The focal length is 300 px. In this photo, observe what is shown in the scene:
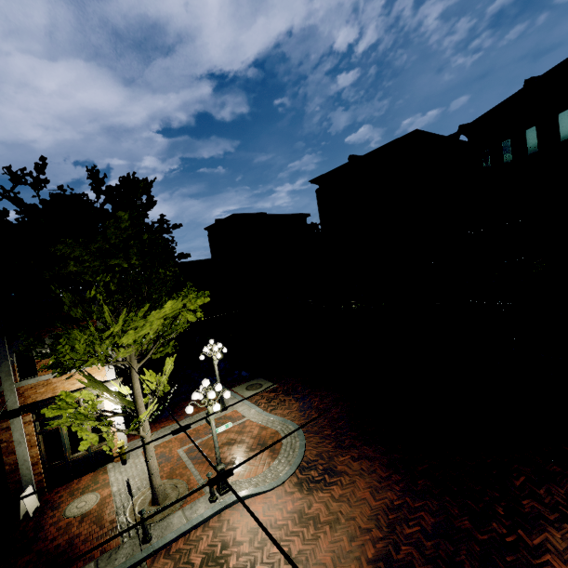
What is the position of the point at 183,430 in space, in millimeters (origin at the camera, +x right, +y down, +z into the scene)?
(-1334, 1948, 3945)

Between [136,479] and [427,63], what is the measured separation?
10407 cm

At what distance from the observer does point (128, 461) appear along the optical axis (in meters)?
12.0

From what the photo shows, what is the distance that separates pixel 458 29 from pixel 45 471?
343 ft

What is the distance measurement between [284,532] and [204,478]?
12.0 ft

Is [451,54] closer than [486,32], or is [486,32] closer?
[486,32]

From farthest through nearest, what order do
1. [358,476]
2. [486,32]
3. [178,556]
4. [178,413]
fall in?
[486,32]
[178,413]
[358,476]
[178,556]

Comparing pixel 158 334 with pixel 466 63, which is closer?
pixel 158 334

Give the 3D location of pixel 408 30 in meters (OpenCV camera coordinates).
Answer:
(32.61, -66.56, 77.77)

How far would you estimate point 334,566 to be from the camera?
6.99 meters

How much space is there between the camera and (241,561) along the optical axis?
7.38 metres

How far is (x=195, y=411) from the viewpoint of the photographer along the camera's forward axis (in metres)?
15.6

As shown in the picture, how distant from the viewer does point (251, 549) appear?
767 centimetres

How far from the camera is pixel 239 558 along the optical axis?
7.48 m

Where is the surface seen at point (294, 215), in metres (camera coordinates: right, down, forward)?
(1.63, -11.25, 48.64)

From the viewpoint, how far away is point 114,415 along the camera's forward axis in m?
9.01

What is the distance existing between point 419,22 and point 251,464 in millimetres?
104007

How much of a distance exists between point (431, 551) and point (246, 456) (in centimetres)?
648

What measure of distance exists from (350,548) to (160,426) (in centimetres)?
1059

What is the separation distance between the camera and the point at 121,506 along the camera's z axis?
9.61m

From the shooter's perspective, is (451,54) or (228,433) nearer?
(228,433)

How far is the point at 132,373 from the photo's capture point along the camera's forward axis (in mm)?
9313

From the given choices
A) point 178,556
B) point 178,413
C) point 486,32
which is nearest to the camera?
point 178,556
